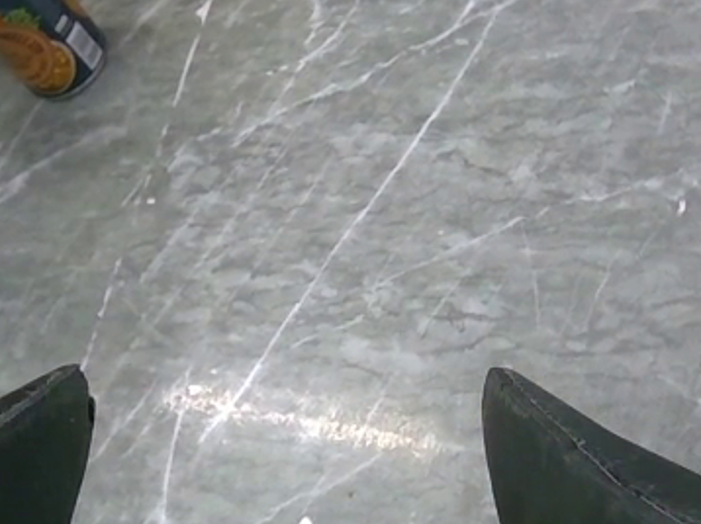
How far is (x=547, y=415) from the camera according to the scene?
11.5cm

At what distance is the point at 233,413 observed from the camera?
0.443 metres

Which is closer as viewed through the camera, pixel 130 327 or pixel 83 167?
pixel 130 327

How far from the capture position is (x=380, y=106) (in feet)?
1.647

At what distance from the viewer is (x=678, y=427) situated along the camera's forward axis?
14.84 inches

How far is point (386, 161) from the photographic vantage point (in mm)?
485

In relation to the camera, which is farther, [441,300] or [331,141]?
[331,141]

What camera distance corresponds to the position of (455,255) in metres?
0.446

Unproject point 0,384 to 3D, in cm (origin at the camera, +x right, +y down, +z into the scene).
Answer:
(-23.3, 8.2, 49.7)

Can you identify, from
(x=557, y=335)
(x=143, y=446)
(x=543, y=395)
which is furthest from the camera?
(x=143, y=446)

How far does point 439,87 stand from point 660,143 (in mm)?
137

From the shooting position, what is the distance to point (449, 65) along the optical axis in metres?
0.501

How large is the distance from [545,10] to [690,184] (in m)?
0.150

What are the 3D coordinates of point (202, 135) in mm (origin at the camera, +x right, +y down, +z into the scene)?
(-103, -88, 534)

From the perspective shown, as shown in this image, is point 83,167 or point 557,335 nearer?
point 557,335

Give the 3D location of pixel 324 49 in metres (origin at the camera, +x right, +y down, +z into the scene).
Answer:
(-0.019, -0.146, 0.535)

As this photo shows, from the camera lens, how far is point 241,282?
0.477 meters

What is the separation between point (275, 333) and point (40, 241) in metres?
0.202

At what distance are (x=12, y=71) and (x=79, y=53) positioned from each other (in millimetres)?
52

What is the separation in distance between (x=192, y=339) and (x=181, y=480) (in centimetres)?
8.6

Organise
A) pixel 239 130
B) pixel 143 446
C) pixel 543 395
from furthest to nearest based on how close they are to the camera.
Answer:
pixel 239 130
pixel 143 446
pixel 543 395

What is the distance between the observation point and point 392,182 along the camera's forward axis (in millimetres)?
476

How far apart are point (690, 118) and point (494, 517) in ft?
0.808
